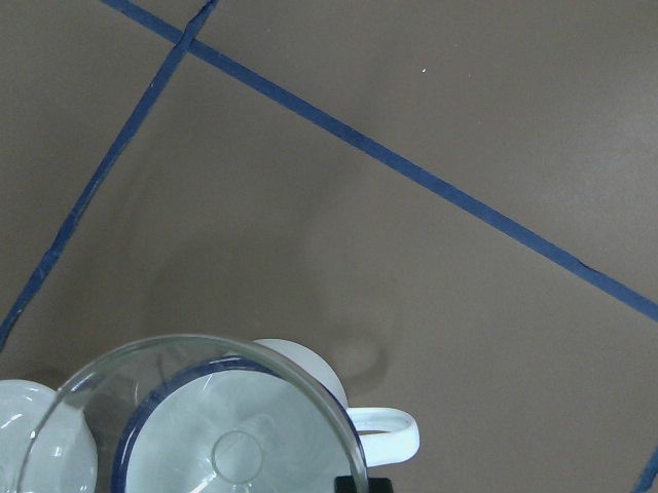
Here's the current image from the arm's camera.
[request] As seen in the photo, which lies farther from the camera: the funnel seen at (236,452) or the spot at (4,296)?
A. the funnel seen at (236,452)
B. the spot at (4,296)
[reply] B.
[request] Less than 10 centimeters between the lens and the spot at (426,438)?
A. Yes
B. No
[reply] B.
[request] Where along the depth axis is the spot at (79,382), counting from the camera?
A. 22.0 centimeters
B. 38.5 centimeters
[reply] A.
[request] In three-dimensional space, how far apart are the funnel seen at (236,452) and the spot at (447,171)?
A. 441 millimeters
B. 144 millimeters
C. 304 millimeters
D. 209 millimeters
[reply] D.
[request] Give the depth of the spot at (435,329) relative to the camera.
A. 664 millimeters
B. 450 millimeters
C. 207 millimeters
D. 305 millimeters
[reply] D.
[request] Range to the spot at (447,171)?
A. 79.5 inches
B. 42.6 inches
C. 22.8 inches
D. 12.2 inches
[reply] D.
